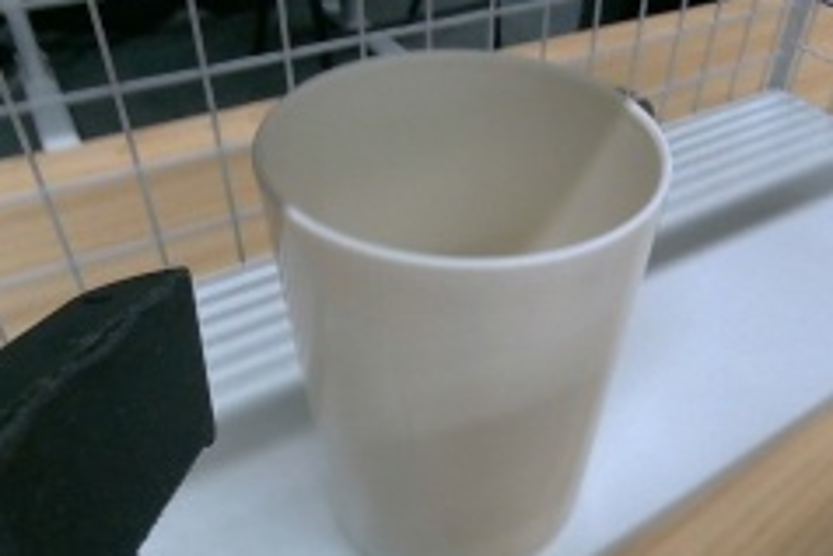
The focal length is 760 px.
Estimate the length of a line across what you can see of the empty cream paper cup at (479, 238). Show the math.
Real span ~ 11.2 cm
Endpoints: (436, 49), (549, 540)
Span in pixels = sqrt((549 - 436)**2 + (540 - 49)**2) = 504 px
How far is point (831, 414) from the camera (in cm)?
24.6
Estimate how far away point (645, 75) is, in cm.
43.5
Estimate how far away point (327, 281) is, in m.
0.117
